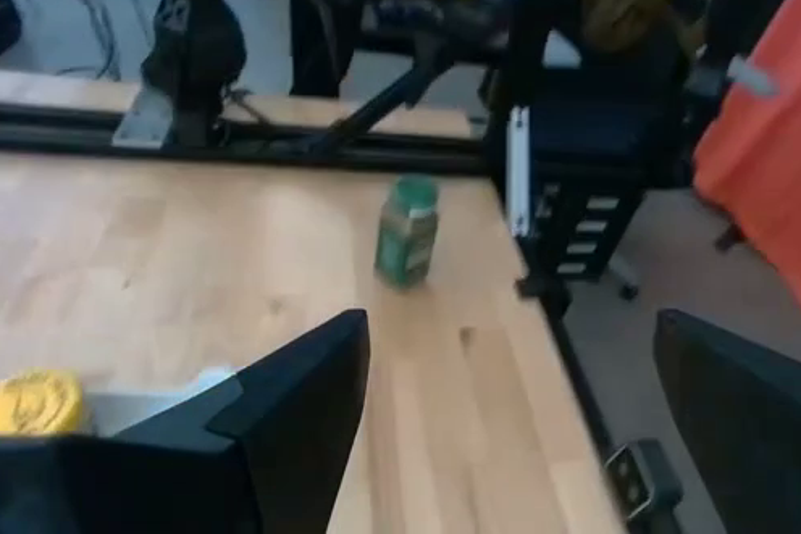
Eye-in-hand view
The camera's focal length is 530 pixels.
Operator: how far is the green-lidded jar at pixel (409, 225) off the gripper centerline, left or right?
Robot: 59 millimetres left.
Operator: whats the distance to the green lid at pixel (415, 189) from the gripper fingers
Robot: 387 millimetres.
Operator: With 300 millimetres more along my pointing direction, would I still be short of the green-lidded jar at pixel (409, 225)? Reply YES or NO.
Robot: YES.
